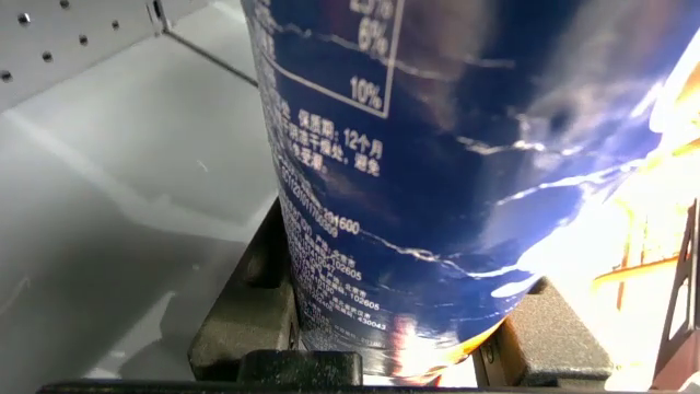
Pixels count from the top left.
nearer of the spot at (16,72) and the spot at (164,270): The spot at (164,270)
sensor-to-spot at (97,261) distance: 17 cm
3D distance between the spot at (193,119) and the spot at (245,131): 3 cm
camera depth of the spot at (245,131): 23 cm
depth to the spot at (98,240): 18 cm
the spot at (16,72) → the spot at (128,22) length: 8 cm
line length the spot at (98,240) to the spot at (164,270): 4 cm
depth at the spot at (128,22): 25 cm
